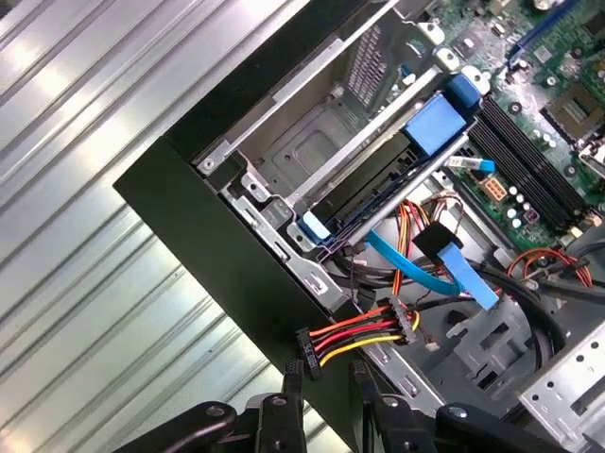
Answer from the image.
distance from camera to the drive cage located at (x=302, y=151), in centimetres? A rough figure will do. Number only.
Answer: 35
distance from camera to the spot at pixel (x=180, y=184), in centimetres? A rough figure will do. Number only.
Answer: 18
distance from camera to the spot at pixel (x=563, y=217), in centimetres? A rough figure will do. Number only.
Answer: 32
